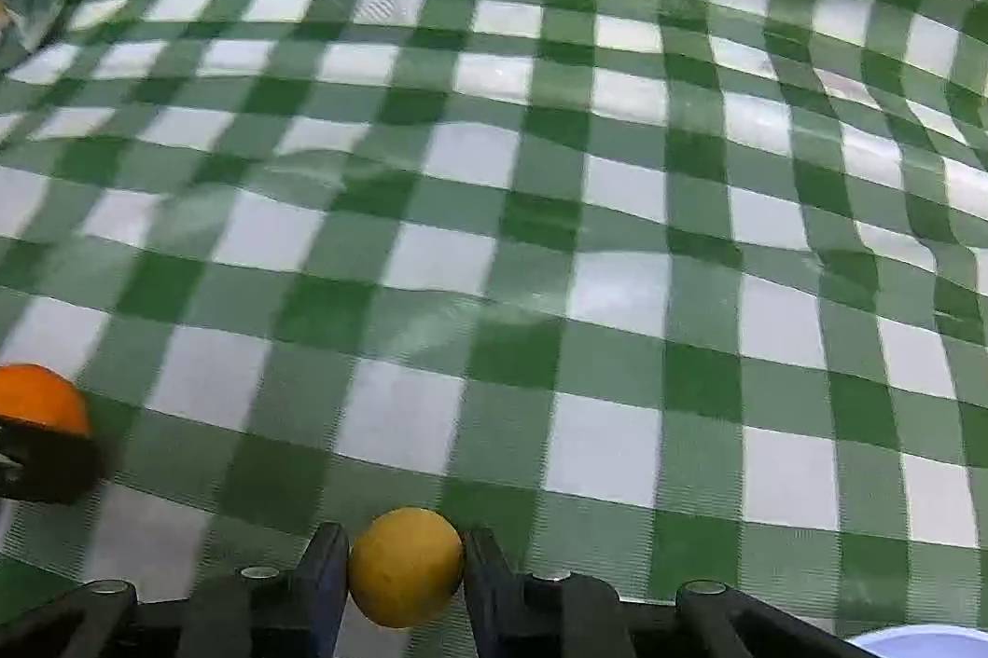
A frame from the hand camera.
Query: Which half of the picture (left or right) would you mask so that the part of the white plate at column 950, row 657 disappears?
Result: Right
Query: If you stood beside the camera facing the same way as the lens, which side is the orange at column 21, row 391 on, left or right?
Result: Left
Query: If the smaller yellow fruit at column 405, row 560 were packed so it is in the same image column as the orange at column 21, row 391, would that mean pushing it right?
Result: No
Query: If the hand sits mid-frame, which side of it, right or left, has more room to spare because of the white plate at column 950, row 657?
Result: Left
Query: Taking the top-left corner as the origin, which would have the maximum y pixel coordinate, the orange at column 21, row 391 or the smaller yellow fruit at column 405, row 560?
Result: The smaller yellow fruit
